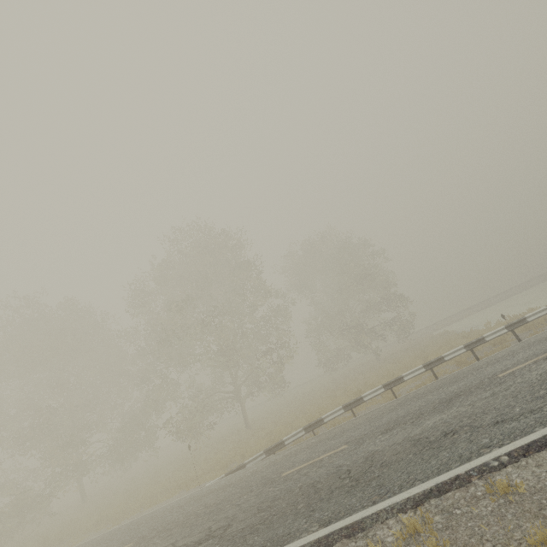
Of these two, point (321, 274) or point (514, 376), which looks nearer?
point (514, 376)

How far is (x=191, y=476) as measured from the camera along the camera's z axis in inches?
575

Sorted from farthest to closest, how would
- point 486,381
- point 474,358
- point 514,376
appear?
1. point 474,358
2. point 486,381
3. point 514,376

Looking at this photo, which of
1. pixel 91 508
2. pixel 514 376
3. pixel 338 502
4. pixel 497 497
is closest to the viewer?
pixel 497 497

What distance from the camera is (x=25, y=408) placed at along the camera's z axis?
21.3 metres

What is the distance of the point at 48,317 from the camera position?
81.5 feet

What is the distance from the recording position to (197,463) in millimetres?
18078

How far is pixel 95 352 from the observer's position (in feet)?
85.3

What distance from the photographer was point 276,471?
9.20 meters

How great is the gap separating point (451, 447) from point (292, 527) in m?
3.72

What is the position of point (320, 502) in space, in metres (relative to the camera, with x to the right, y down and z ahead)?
(1.04, 5.04, 6.00)

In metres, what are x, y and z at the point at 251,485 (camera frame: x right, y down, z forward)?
(-0.71, 6.90, 8.88)

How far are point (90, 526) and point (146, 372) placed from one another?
10.1m

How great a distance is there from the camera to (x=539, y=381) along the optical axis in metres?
6.89

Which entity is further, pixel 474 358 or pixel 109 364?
pixel 109 364

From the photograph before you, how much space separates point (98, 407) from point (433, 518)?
1297 inches

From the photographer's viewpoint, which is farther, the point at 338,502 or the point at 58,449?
the point at 58,449

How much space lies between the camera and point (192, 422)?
20672 millimetres

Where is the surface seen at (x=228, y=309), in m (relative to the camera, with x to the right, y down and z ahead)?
(-3.97, 3.21, 24.20)

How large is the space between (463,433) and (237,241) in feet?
73.7

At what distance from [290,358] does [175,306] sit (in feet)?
35.0

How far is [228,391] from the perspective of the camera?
78.3 ft
